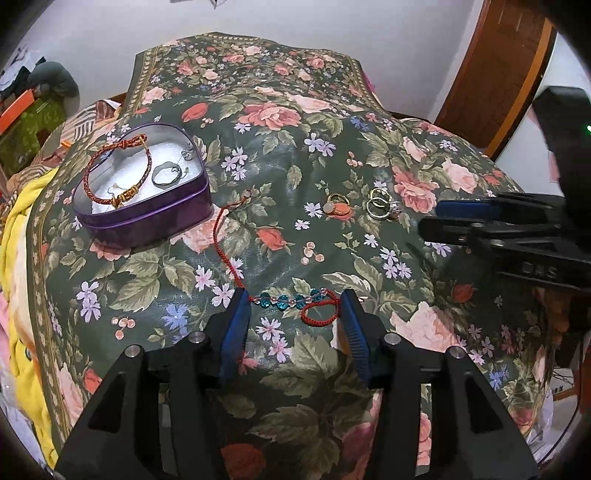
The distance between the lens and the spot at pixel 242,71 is 43.9 cm.
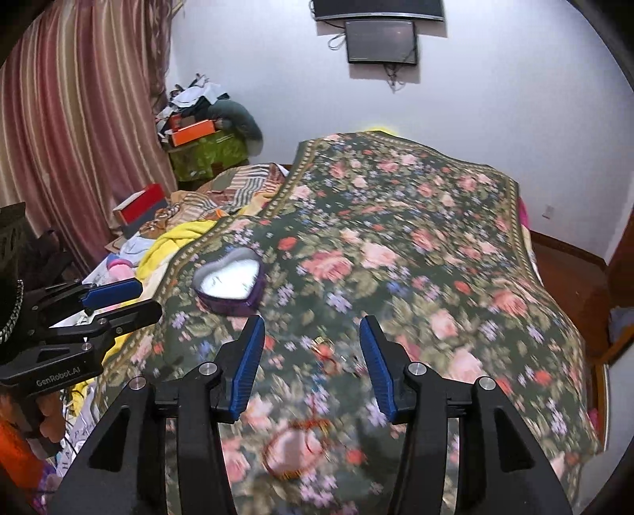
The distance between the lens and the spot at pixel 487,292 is 26.9 cm.
